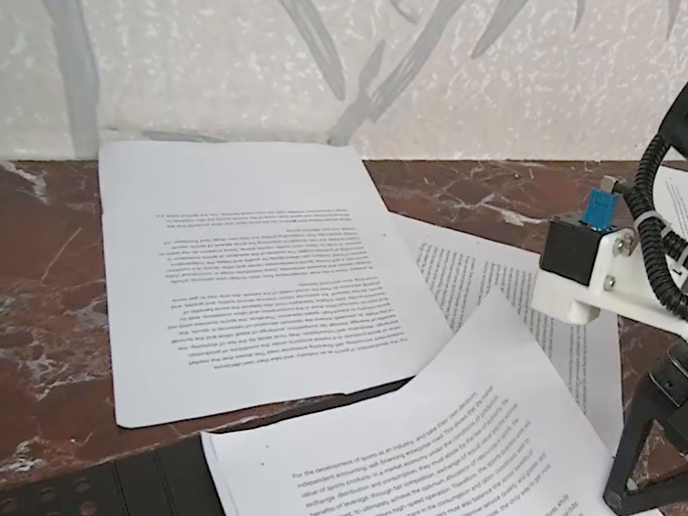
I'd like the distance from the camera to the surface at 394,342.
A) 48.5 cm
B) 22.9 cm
A
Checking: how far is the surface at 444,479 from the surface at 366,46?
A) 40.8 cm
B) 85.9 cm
A
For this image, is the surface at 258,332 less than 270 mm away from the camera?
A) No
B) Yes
A
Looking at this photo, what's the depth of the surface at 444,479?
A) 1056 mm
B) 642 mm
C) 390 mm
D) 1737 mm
C
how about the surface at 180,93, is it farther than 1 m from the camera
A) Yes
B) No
B
